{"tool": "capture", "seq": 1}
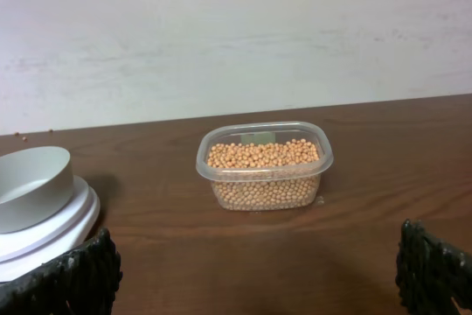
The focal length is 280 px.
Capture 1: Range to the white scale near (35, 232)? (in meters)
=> ~0.296 m
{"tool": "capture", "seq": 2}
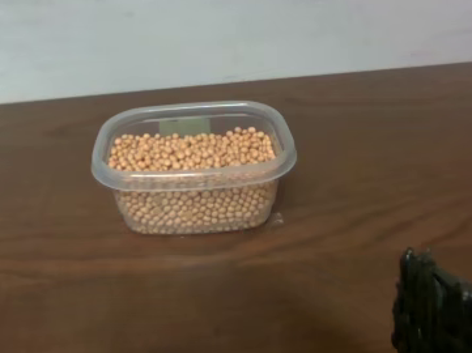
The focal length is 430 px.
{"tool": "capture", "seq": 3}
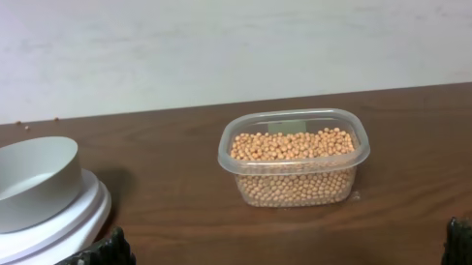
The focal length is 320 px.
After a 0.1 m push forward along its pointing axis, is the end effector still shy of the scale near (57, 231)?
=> Yes
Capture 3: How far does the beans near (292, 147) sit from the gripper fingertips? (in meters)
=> ~0.263 m
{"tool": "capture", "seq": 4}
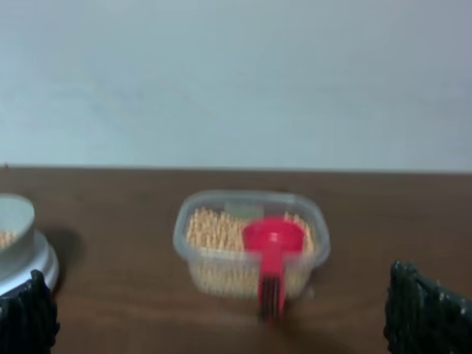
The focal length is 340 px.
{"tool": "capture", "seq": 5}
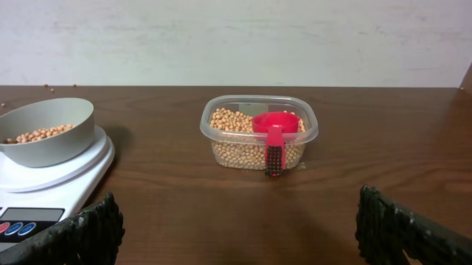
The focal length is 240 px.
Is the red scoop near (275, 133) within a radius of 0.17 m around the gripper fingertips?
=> No
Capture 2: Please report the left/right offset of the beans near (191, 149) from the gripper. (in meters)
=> 0.011 m to the right
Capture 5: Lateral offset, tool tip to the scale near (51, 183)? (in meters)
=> 0.222 m to the left
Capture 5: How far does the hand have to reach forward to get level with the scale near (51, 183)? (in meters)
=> ~0.161 m
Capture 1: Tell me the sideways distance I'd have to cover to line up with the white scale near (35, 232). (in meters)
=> 0.229 m to the left
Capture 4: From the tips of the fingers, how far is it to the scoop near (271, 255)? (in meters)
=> ~0.230 m
